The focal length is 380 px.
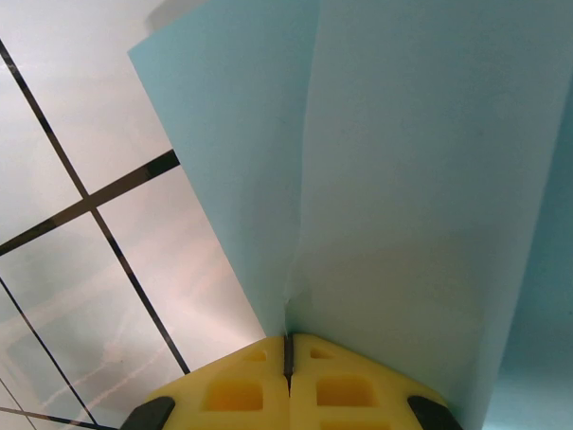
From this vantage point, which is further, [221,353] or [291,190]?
[221,353]

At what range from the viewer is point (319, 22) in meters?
0.058

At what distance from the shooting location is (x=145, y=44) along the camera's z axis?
0.078 metres

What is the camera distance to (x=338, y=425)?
57 millimetres

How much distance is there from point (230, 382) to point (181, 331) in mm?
51

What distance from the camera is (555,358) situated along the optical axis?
63mm

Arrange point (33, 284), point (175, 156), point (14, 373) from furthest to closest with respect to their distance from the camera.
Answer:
point (14, 373) > point (33, 284) > point (175, 156)

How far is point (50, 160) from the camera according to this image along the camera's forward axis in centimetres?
11.1

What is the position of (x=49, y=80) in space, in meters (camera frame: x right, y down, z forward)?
(-0.062, -0.035, 0.097)

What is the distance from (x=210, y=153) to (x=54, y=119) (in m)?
0.055

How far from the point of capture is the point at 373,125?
0.061 metres

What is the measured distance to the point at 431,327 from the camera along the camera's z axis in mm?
70

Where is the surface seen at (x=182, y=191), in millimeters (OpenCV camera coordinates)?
(-25, -6, 90)

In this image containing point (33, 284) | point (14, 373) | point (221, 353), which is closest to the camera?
point (221, 353)

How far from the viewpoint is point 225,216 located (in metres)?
0.086

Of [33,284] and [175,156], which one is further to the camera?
[33,284]

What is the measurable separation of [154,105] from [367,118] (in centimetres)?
4.9

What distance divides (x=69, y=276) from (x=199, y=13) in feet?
0.360

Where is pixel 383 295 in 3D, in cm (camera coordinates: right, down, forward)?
(1.9, 1.5, 7.2)

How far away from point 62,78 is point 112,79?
0.019 m

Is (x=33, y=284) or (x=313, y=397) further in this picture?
(x=33, y=284)

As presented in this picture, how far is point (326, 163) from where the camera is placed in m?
0.068

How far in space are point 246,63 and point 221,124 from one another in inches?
0.53
